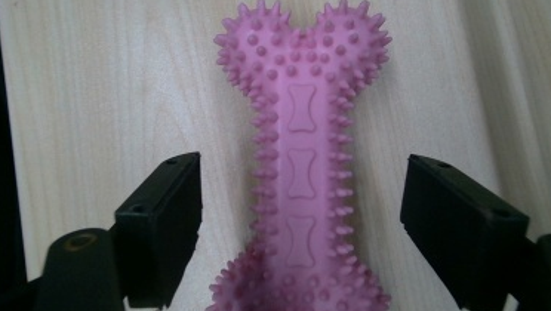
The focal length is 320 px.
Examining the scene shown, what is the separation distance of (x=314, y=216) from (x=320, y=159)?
0.018 meters

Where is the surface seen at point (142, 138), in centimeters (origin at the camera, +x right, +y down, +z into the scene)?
(-5.5, -0.7, 13.4)

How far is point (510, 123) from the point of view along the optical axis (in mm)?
125

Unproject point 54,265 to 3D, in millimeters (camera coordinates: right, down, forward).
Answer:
(-41, 20, 58)

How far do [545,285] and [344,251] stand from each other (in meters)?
0.051

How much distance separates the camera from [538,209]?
0.123 meters

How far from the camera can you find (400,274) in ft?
0.408

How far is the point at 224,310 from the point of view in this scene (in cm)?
10.2

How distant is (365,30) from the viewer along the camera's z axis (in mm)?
102

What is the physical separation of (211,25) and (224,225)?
0.083m

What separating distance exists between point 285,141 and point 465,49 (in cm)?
8.6

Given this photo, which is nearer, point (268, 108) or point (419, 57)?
point (268, 108)

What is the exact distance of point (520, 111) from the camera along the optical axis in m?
0.125

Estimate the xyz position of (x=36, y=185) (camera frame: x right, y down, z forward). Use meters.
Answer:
(-0.102, 0.013, 0.135)

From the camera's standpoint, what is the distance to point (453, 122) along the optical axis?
12.6 cm

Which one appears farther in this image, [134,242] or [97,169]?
[97,169]

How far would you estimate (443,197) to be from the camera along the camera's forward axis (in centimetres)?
7.8

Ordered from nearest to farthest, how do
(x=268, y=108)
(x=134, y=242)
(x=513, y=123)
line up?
(x=134, y=242) < (x=268, y=108) < (x=513, y=123)

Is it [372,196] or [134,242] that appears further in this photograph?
[372,196]

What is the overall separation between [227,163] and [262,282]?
5.0 centimetres

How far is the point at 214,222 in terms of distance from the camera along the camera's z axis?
13.0cm

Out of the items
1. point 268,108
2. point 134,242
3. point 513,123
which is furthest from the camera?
point 513,123
